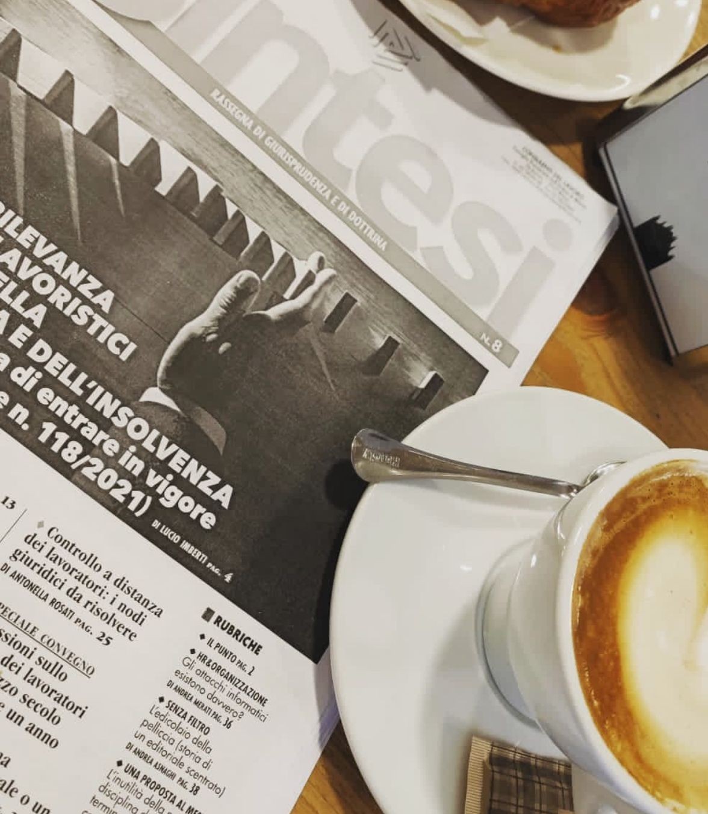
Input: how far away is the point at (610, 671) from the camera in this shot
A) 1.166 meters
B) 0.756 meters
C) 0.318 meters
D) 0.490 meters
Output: C
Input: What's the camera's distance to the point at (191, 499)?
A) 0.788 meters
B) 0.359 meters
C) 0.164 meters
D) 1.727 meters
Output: B
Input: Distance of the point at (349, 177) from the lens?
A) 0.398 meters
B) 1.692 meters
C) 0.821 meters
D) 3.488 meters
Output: A
